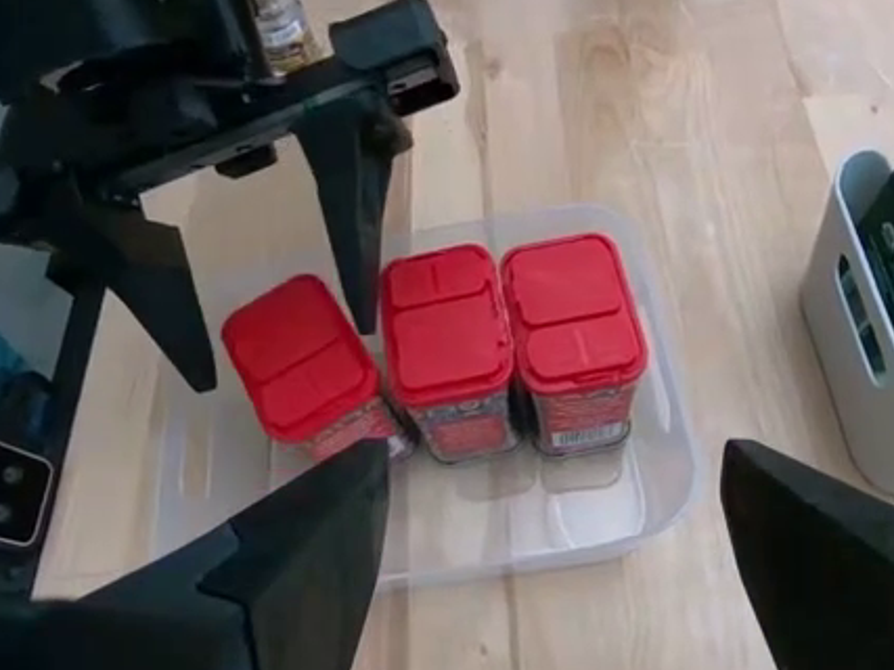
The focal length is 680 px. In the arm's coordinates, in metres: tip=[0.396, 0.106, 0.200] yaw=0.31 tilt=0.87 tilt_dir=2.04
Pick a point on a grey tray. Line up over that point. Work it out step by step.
Grey tray: at (865, 415)
Going straight down, the gripper lands at: (606, 619)
Offset right in the image ~ 0.113 m
Offset up in the image ~ 0.074 m
Image right, in the arm's axes = (cos(yaw), sin(yaw)) = (cos(0.31), sin(0.31)) = (0.952, 0.305)
Image up, in the arm's axes = (-sin(yaw), cos(yaw)) = (-0.305, 0.952)
Move = offset right * image right + offset up * image up = 0.113 * (0.952, 0.305) + 0.074 * (-0.305, 0.952) = (0.085, 0.105) m
Target = tip + move = (0.396, 0.106) + (0.085, 0.105) = (0.481, 0.211) m
Length of the move = sqrt(0.085**2 + 0.105**2) = 0.135 m
Lined up before the move (within 0.02 m)? 0.135 >= 0.02, so no
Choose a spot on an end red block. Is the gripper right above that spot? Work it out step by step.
End red block: at (310, 365)
Going straight down, the gripper lands at: (606, 619)
Offset right in the image ~ -0.102 m
Offset up in the image ~ 0.081 m
Image right, in the arm's axes = (cos(yaw), sin(yaw)) = (cos(0.31), sin(0.31)) = (0.952, 0.305)
Image up, in the arm's axes = (-sin(yaw), cos(yaw)) = (-0.305, 0.952)
Move = offset right * image right + offset up * image up = -0.102 * (0.952, 0.305) + 0.081 * (-0.305, 0.952) = (-0.122, 0.046) m
Target = tip + move = (0.396, 0.106) + (-0.122, 0.046) = (0.274, 0.152) m
Length of the move = sqrt((-0.122)**2 + 0.046**2) = 0.130 m
Lined up (within 0.02 m)? 0.130 >= 0.02, so no
